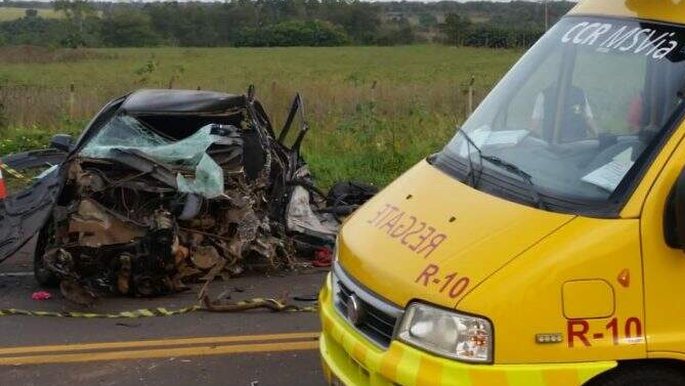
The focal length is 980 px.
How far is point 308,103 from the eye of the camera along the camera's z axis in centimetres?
2017

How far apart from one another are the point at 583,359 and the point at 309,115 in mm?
15346

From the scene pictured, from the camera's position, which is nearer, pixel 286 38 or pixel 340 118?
pixel 340 118

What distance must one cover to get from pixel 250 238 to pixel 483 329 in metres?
4.62

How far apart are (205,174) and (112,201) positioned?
0.75m

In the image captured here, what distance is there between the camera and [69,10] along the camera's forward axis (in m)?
52.1

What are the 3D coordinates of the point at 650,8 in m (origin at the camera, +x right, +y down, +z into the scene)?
(1.39, -0.83, 4.38)

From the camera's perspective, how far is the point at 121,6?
166 ft

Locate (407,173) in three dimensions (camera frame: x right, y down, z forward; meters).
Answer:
(0.33, -0.10, 4.94)

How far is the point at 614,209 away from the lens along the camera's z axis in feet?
12.3

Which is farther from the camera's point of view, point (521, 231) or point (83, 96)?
point (83, 96)

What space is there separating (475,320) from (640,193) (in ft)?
2.66

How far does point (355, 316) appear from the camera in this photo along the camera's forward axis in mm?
4144

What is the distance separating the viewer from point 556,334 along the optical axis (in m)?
3.64

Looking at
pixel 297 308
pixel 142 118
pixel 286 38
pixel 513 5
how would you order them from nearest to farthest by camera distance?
pixel 297 308
pixel 142 118
pixel 513 5
pixel 286 38

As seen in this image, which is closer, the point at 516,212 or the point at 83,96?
the point at 516,212

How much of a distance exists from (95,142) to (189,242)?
47.5 inches

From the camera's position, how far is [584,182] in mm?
4002

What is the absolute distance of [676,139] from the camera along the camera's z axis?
3791mm

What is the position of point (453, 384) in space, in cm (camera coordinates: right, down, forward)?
(41, 71, 363)

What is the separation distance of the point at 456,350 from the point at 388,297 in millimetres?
404

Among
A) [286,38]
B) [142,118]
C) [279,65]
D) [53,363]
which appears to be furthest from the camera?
[286,38]

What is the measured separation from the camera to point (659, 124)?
3.90 metres
